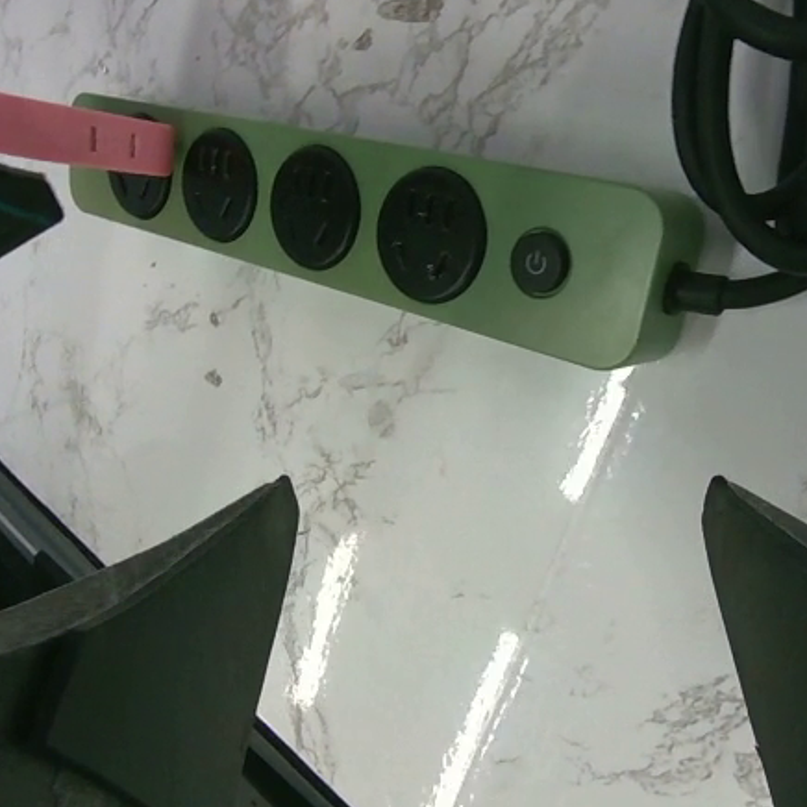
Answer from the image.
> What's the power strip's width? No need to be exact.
Side to side, the width of the power strip is about 4 centimetres.
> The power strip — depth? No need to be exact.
Relative to the camera, the power strip sits at a depth of 18 centimetres.
